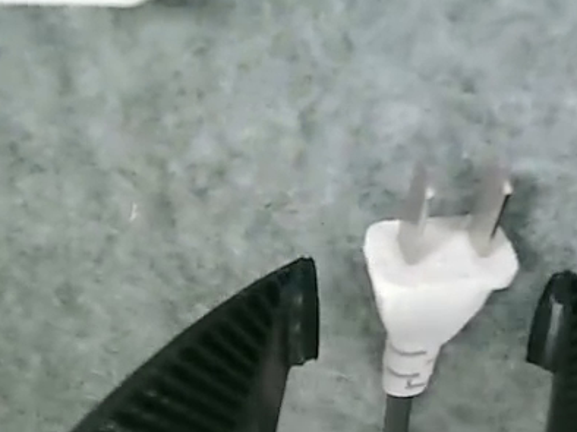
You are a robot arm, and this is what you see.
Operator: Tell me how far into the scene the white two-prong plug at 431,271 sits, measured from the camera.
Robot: 0.108 metres or so.
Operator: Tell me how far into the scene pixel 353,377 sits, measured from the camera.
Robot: 0.135 metres or so.
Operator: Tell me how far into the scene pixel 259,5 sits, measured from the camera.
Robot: 0.102 metres or so.
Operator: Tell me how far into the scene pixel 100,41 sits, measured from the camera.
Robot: 0.116 metres or so.
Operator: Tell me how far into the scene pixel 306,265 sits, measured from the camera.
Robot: 0.121 metres or so.
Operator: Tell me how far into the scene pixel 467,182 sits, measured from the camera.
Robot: 0.107 metres or so.
